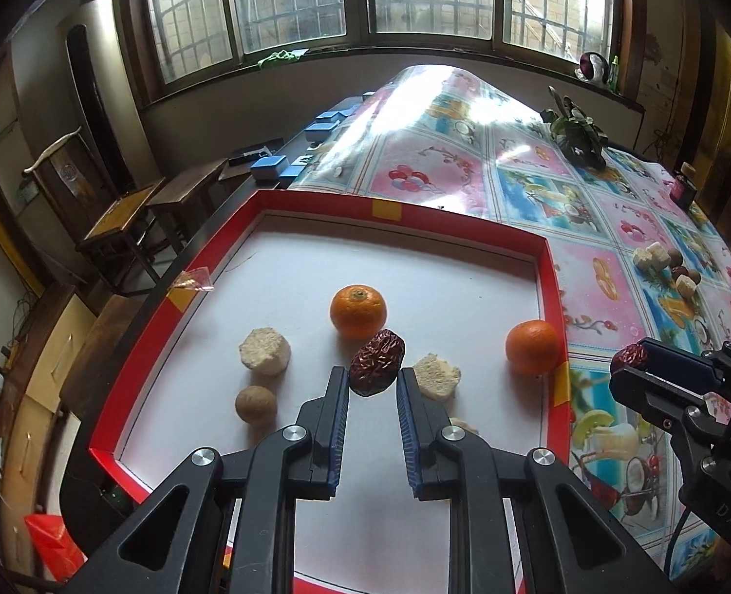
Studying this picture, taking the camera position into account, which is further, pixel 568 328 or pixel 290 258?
pixel 290 258

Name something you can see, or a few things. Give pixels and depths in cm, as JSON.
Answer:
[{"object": "white floor", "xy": [472, 301], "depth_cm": 20.3}, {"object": "wrinkled dark red dried date", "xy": [377, 362], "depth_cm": 11.7}]

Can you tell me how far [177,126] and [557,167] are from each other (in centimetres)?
182.3

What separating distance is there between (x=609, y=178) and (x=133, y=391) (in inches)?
25.96

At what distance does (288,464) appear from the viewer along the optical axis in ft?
0.226

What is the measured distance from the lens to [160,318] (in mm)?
174

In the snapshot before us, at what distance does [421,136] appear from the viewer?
0.343m

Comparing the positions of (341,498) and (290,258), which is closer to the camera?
(341,498)

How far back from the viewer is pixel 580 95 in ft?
2.744

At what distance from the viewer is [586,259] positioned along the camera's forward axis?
9.17 inches

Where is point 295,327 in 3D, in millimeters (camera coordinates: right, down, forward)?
(-46, 20, 192)

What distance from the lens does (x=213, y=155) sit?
4.594ft

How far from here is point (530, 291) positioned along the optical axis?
0.209 m

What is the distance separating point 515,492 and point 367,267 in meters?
0.186

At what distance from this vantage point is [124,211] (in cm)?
99.5

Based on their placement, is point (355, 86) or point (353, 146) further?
point (355, 86)

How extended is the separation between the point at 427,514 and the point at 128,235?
1335mm

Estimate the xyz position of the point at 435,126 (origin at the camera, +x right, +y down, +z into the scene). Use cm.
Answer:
(9.5, -23.6, 35.7)
